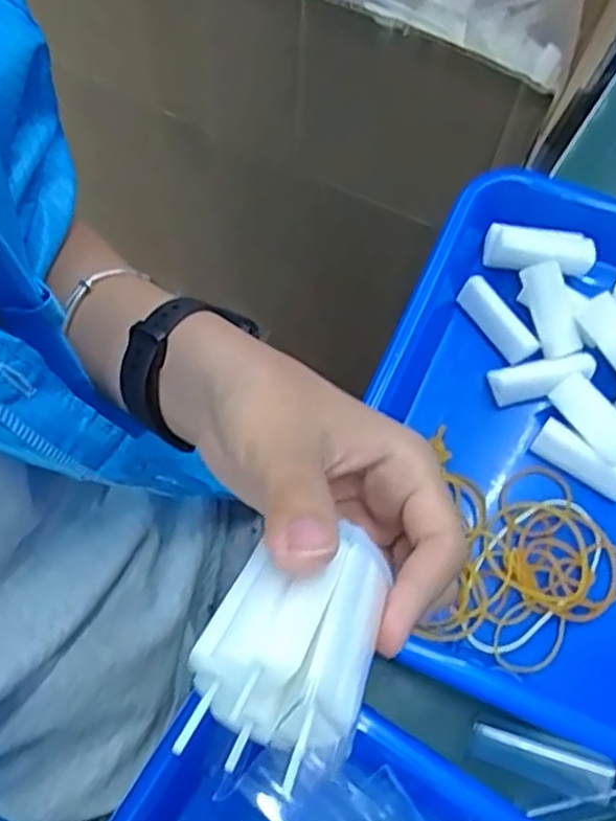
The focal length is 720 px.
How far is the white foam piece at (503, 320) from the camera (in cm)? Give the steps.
Opposite edges: (465, 282), (530, 358)
True size ≈ 4.9 cm
Apparent size = √((530 - 465)² + (358 - 282)²) = 100 px
Depth = focal length × true size / apparent size = 720 × 4.9 / 100 = 35.3 cm
